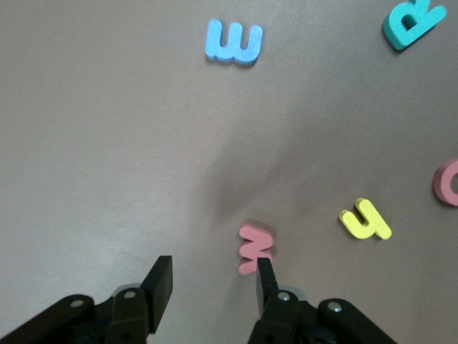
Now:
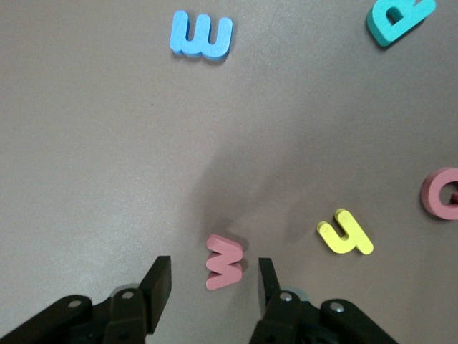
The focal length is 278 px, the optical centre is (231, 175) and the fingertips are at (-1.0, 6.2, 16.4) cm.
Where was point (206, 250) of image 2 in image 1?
[238, 238]
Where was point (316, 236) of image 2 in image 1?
[339, 223]
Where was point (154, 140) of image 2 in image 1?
[187, 138]
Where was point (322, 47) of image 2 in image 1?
[342, 51]
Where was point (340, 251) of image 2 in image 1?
[361, 236]
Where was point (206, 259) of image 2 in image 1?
[239, 247]
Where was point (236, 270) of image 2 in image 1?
[267, 256]
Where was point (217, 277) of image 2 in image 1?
[250, 263]
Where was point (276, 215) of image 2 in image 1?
[302, 205]
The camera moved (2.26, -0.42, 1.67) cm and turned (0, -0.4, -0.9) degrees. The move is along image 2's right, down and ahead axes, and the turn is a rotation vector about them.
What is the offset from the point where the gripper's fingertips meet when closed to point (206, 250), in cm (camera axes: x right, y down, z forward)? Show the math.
Match in image 1: (238, 238)
Lens distortion: small
With the camera's turn undone = (238, 238) rotated by (0, 0.4, 0.9) degrees = (239, 238)
Shift in x = 239 − 206 = 33 px
Pixels from centre = 239 − 231 = 8 px
Depth = (focal length × move right − pixels from centre × move ahead) ÷ shift = (278 × 2.26 − 8 × 1.67) ÷ 33 = (628.28 − 13.36) ÷ 33 = 614.92 ÷ 33 = 18.6 cm
Right of the camera = (x − centre x) × depth ÷ focal length = (206 − 231) × 18.6 ÷ 278 = -1.7 cm
Down from the camera = (y − centre y) × depth ÷ focal length = (250 − 175) × 18.6 ÷ 278 = 5.0 cm
From the fingertips = (right, down, depth) − fingertips = (-1.7, 5.0, 18.6) − (-1.0, 6.2, 16.4) = (-0.7, -1.2, 2.2) cm
Would closing now pinch that exact spot? no
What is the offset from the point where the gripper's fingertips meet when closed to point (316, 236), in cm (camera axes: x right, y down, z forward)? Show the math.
Match in image 1: (339, 223)
Lens distortion: small
With the camera's turn undone = (339, 223) rotated by (0, 0.4, 0.9) degrees = (340, 225)
Shift in x = 340 − 316 = 24 px
Pixels from centre = 340 − 231 = 109 px
Depth = (focal length × move right − pixels from centre × move ahead) ÷ shift = (278 × 2.26 − 109 × 1.67) ÷ 24 = (628.28 − 182.03) ÷ 24 = 446.25 ÷ 24 = 18.6 cm
Right of the camera = (x − centre x) × depth ÷ focal length = (316 − 231) × 18.6 ÷ 278 = 5.7 cm
Down from the camera = (y − centre y) × depth ÷ focal length = (236 − 175) × 18.6 ÷ 278 = 4.1 cm
From the fingertips = (right, down, depth) − fingertips = (5.7, 4.1, 18.6) − (-1.0, 6.2, 16.4) = (6.7, -2.1, 2.2) cm
Would closing now pinch that exact spot? no
